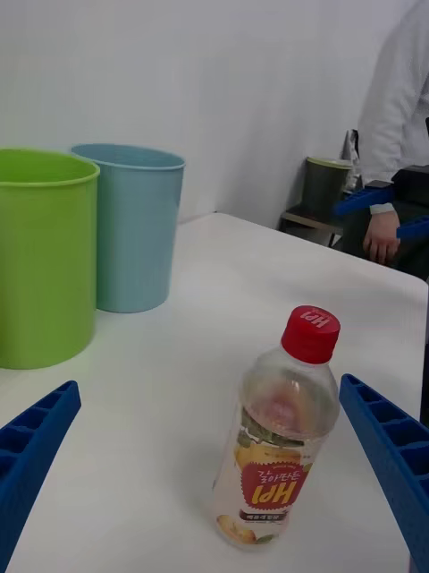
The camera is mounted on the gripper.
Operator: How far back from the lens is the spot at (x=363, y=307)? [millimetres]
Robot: Around 674mm.
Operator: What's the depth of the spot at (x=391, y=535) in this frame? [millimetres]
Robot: 305mm from the camera.
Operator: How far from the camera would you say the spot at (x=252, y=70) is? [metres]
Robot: It's roughly 0.96m from the lens.
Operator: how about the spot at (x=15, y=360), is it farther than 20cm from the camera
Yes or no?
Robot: yes
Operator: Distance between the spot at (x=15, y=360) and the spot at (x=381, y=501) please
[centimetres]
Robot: It comes to 42cm.
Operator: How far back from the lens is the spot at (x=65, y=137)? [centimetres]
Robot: 55cm from the camera.
